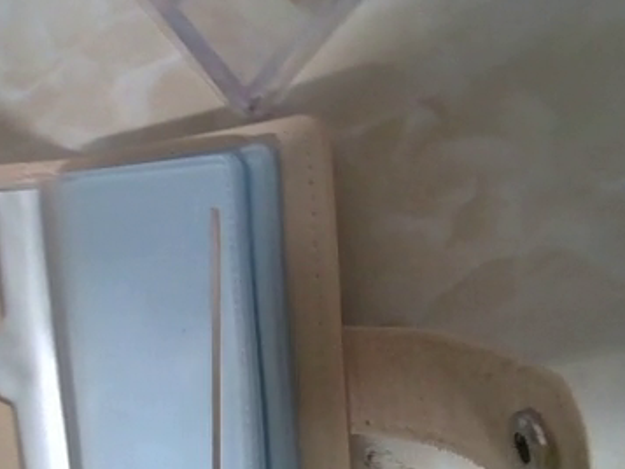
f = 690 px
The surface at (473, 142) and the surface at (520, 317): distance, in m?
Roughly 0.033m
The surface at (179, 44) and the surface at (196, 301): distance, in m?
Roughly 0.061m
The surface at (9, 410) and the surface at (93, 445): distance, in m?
Roughly 0.025m
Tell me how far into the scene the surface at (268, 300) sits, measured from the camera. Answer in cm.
Roughly 13.5cm
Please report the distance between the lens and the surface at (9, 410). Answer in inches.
Roughly 6.6in
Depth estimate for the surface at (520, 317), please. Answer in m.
Roughly 0.132m
